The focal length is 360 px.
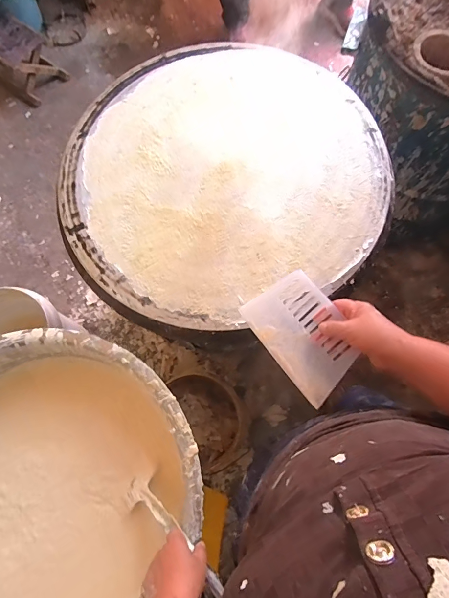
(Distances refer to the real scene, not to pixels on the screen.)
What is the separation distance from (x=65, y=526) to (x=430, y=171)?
117.6cm

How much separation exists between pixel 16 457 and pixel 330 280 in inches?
26.49

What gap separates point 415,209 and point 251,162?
2.315 ft

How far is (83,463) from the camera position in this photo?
0.68 m

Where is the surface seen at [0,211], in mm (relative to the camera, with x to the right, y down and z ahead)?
(-935, -365, 1484)

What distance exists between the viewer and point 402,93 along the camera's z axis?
2.705 ft

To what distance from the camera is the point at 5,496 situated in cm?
66.3

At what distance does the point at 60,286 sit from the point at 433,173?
1324 mm

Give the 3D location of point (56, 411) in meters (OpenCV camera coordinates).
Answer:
(-0.328, 0.221, 0.695)

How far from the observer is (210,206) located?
651 millimetres

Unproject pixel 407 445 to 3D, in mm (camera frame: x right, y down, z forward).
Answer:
(151, 121, 293)

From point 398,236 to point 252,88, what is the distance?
879 mm

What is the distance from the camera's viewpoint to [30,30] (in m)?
1.53

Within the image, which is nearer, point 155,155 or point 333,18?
point 155,155

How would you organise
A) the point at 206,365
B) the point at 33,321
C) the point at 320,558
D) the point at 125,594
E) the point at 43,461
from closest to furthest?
the point at 320,558 → the point at 125,594 → the point at 43,461 → the point at 33,321 → the point at 206,365

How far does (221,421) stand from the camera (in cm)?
101.8

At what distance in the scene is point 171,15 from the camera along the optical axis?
181.5 cm

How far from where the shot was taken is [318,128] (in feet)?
2.30

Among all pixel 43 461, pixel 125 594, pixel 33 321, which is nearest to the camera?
pixel 125 594

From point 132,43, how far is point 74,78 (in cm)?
32.7

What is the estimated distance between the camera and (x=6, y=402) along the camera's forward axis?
0.69 m

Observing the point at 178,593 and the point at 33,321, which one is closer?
the point at 178,593

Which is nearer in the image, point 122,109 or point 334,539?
point 334,539
